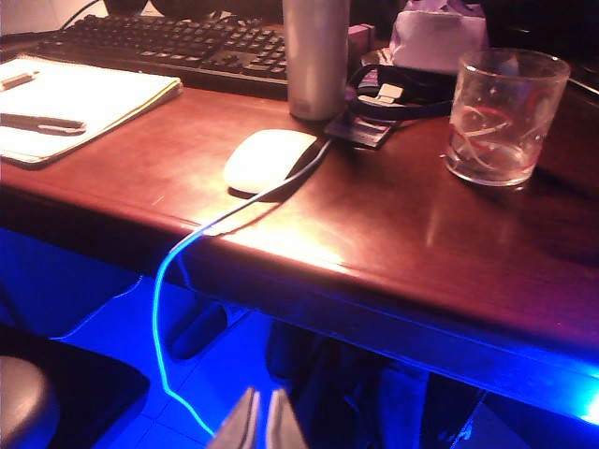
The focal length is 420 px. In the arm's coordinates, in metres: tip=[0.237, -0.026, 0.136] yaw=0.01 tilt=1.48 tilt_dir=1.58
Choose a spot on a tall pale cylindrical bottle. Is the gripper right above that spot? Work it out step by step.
Tall pale cylindrical bottle: pixel (317, 55)
Spot straight below the gripper: below the image
Error right in the image ≈ 0.015 m
Error up in the image ≈ 0.395 m
Image right, in the arm's axes = (cos(yaw), sin(yaw)) = (cos(0.01), sin(0.01)) = (1.000, 0.010)
Image up, in the arm's axes = (-sin(yaw), cos(yaw)) = (-0.010, 1.000)
Move = error right * image right + error up * image up = 0.015 * (1.000, 0.010) + 0.395 * (-0.010, 1.000) = (0.011, 0.395) m
Target = tip + move = (0.237, -0.026) + (0.011, 0.395) = (0.248, 0.369) m
Distance to move = sqrt(0.011^2 + 0.395^2) = 0.395 m
Lined up (within 0.02 m)? 0.395 >= 0.02, so no
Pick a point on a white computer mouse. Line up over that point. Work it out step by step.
White computer mouse: pixel (271, 162)
Spot straight below the gripper: below the image
Error right in the image ≈ -0.028 m
Error up in the image ≈ 0.280 m
Image right, in the arm's axes = (cos(yaw), sin(yaw)) = (cos(0.01), sin(0.01)) = (1.000, 0.010)
Image up, in the arm's axes = (-sin(yaw), cos(yaw)) = (-0.010, 1.000)
Move = error right * image right + error up * image up = -0.028 * (1.000, 0.010) + 0.280 * (-0.010, 1.000) = (-0.031, 0.280) m
Target = tip + move = (0.237, -0.026) + (-0.031, 0.280) = (0.206, 0.254) m
Distance to move = sqrt((-0.031)^2 + 0.280^2) = 0.282 m
Lined up before moving (within 0.02 m)? 0.282 >= 0.02, so no
